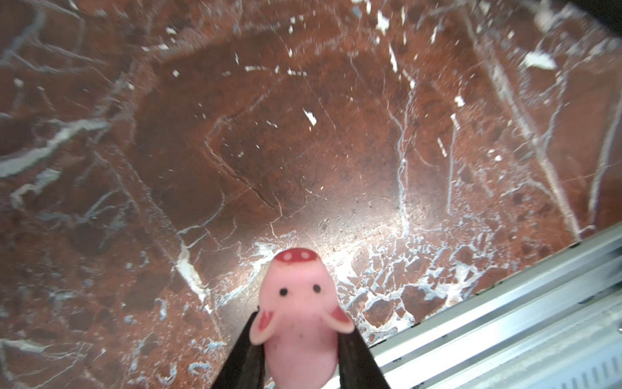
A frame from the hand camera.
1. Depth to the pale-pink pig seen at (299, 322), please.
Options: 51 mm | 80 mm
80 mm
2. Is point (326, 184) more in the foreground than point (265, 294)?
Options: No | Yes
No
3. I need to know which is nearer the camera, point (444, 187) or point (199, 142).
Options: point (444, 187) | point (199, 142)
point (199, 142)
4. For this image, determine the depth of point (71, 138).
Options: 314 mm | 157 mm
157 mm
